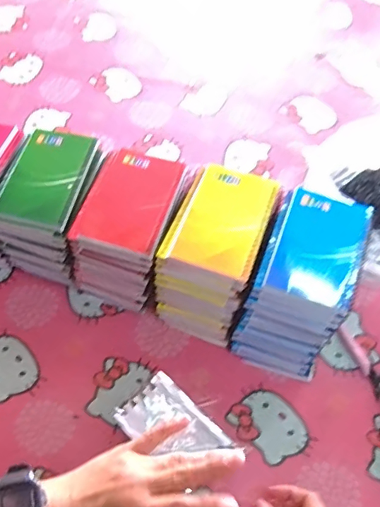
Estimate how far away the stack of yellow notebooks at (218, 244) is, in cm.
55.6
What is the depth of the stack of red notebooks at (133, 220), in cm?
57.9
